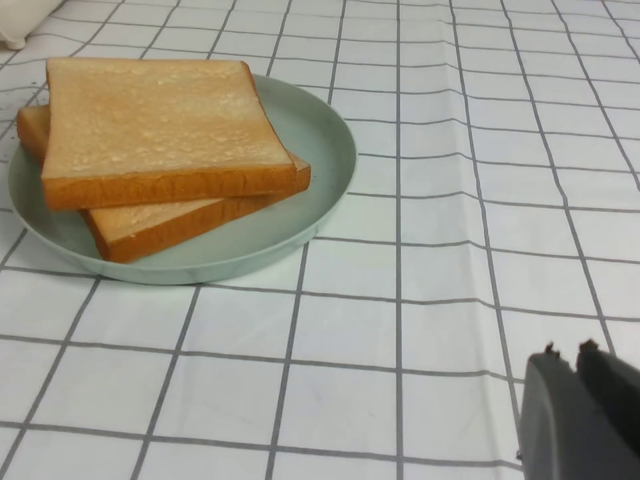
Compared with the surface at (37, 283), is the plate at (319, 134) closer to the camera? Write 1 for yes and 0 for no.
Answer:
0
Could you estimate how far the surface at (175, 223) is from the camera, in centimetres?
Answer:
About 29.0 centimetres
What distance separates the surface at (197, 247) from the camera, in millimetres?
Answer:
About 300 millimetres
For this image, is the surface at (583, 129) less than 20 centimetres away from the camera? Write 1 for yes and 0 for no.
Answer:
0
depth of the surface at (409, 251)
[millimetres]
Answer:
About 303 millimetres
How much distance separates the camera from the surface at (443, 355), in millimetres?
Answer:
About 256 millimetres
